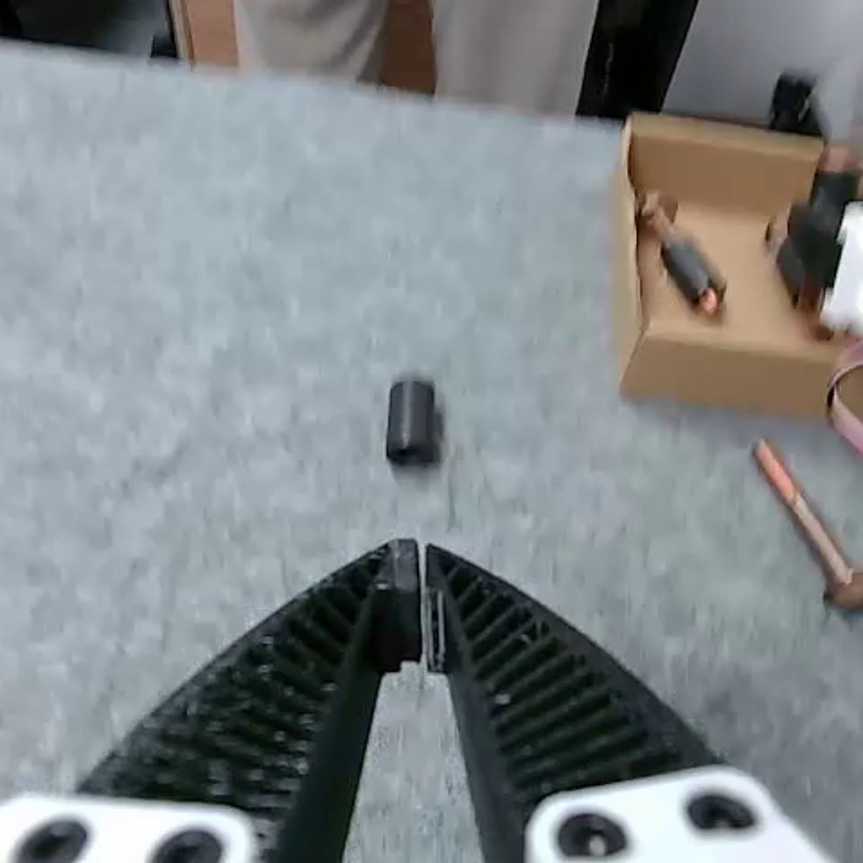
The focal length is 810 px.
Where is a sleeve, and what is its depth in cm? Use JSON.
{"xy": [410, 419], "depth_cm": 30.6}
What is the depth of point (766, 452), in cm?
31.4
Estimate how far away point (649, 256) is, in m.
0.399
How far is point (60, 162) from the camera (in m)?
0.442
